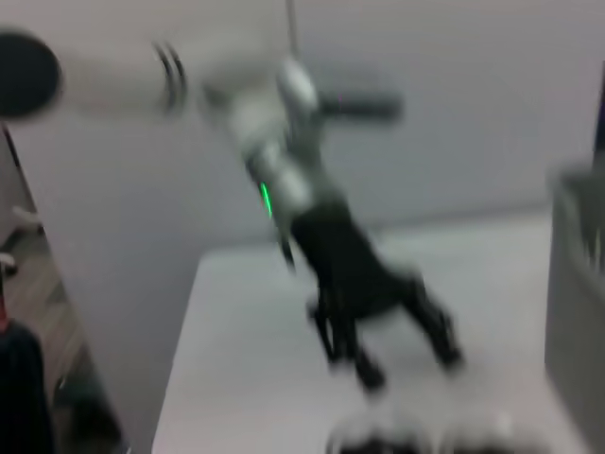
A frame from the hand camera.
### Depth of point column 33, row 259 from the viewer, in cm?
236.1

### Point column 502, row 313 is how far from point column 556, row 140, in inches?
12.2

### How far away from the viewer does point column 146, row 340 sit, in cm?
86.5

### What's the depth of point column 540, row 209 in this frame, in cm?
74.4

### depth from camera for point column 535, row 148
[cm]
75.9

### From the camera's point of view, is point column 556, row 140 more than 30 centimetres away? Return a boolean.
True

